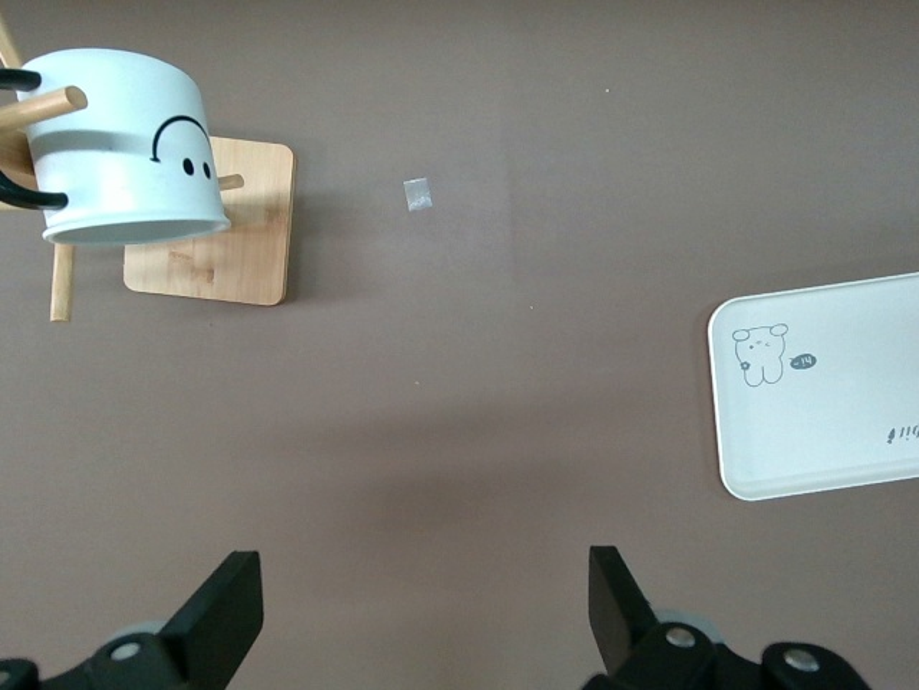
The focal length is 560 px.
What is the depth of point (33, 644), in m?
0.592
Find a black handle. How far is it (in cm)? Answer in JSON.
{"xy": [43, 200], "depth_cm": 26.1}
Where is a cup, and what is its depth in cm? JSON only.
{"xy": [125, 173], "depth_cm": 27.6}
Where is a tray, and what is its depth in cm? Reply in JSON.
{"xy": [814, 365], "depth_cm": 58.4}
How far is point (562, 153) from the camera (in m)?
0.560
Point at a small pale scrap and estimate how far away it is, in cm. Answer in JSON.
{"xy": [417, 187], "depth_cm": 56.0}
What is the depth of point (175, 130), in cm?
29.1
